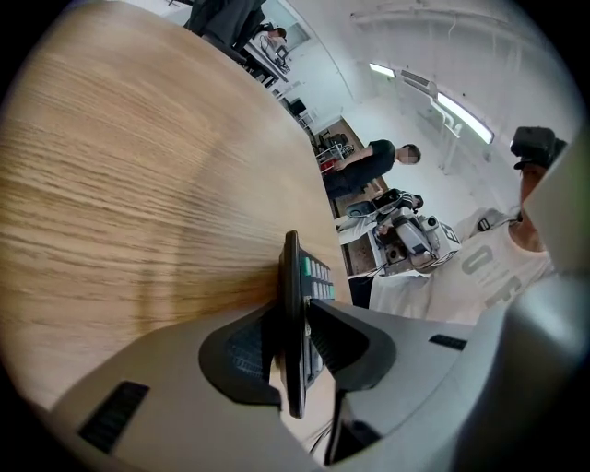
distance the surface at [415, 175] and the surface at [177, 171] 391.6 centimetres.
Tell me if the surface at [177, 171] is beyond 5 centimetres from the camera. Yes.
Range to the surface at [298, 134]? 38.9 centimetres.
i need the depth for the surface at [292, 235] 9.9 centimetres.
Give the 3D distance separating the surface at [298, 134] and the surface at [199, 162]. 39.8 centimetres.
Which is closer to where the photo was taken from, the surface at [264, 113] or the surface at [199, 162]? The surface at [199, 162].
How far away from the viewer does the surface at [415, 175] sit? 244.4 centimetres.
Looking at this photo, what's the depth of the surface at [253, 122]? 19.2 centimetres.
